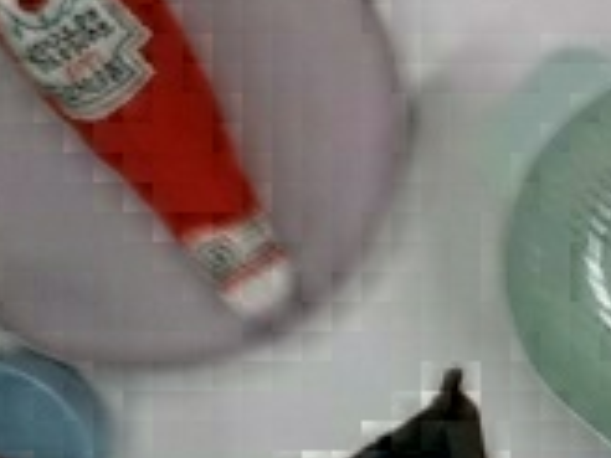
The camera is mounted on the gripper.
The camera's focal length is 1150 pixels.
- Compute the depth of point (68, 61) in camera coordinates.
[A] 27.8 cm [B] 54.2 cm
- [B]
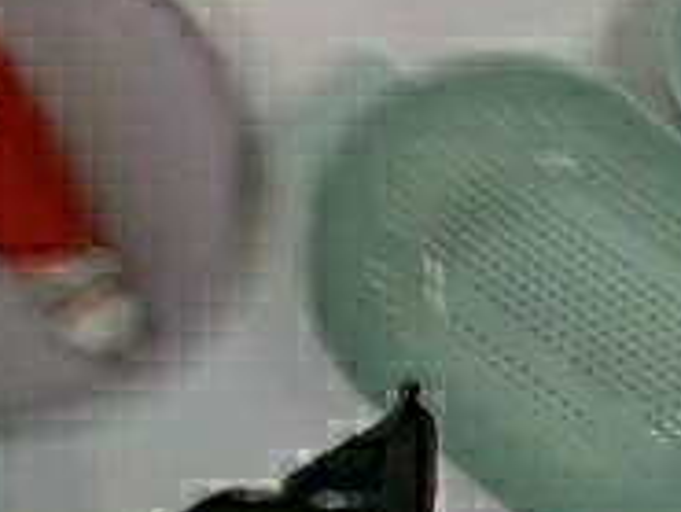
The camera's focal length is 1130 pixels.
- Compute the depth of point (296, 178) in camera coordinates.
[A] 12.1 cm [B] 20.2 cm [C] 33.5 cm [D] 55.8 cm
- [D]
